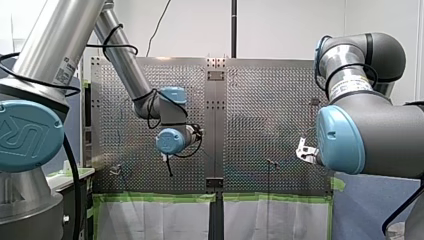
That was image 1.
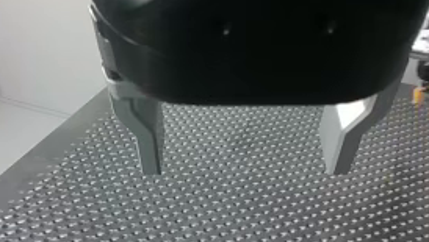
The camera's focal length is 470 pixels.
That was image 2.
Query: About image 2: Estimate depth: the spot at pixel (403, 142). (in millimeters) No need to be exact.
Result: 779 mm
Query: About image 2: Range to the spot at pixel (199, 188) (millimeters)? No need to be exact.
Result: 659 mm
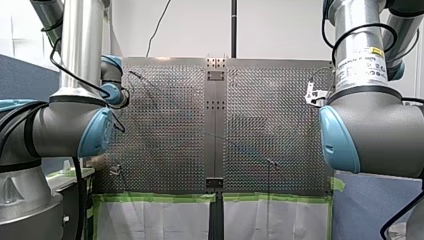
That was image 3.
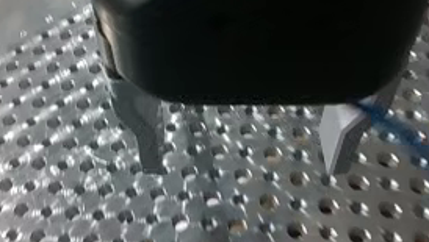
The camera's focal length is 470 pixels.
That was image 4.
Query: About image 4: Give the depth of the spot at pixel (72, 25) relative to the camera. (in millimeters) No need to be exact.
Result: 324 mm
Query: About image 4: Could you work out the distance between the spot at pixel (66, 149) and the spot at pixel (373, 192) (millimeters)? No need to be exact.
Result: 165 mm
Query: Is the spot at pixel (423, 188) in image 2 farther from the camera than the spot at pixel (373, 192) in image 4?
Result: yes
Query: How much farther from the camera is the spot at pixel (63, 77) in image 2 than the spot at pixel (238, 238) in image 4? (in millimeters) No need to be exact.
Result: 1632 mm
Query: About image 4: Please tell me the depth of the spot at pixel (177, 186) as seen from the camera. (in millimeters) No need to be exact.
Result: 244 mm
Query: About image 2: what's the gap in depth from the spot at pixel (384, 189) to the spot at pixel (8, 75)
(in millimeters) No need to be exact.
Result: 1273 mm
